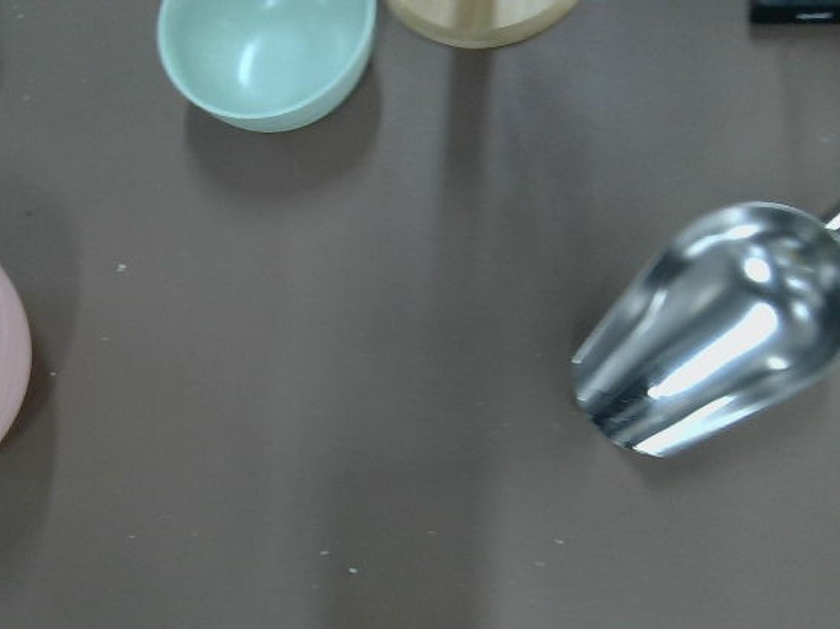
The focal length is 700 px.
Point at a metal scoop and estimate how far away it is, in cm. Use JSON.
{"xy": [738, 319], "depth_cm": 36.8}
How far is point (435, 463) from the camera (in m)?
0.407
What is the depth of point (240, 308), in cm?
44.4
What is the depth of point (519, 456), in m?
0.400
